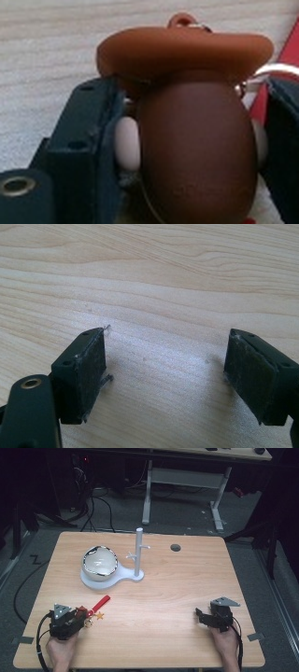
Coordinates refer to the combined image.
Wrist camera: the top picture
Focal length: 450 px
Q: How far off is the cowboy keychain @ column 196, row 151 from whoever took this picture? [inches] Answer in a sentence.
A: The range from the camera to the cowboy keychain @ column 196, row 151 is 3.1 in.
Q: What's the length of the vector from the cowboy keychain @ column 196, row 151 to pixel column 56, row 23? [inches] Answer in a sentence.
A: The cowboy keychain @ column 196, row 151 and pixel column 56, row 23 sit about 2.8 in from each other.
Q: What is the direct line distance between pixel column 64, row 44 and pixel column 98, row 155? [inches] Answer in a sentence.
A: The direct distance between pixel column 64, row 44 and pixel column 98, row 155 works out to 2.6 in.
Q: What's the camera's distance to pixel column 48, row 60? [inches] Answer in a sentence.
A: The camera depth at pixel column 48, row 60 is 4.9 in.
Q: depth of pixel column 64, row 44
[inches] Answer in a sentence.
A: Pixel column 64, row 44 is at a depth of 5.0 in.
Q: Relative to the camera, is pixel column 98, row 155 nearer than pixel column 225, row 1?
A: yes
Q: How far does pixel column 48, row 60 sit from pixel column 230, row 126? [inches] Answer in a sentence.
A: The straight-line distance between pixel column 230, row 126 and pixel column 48, row 60 is 2.5 in.
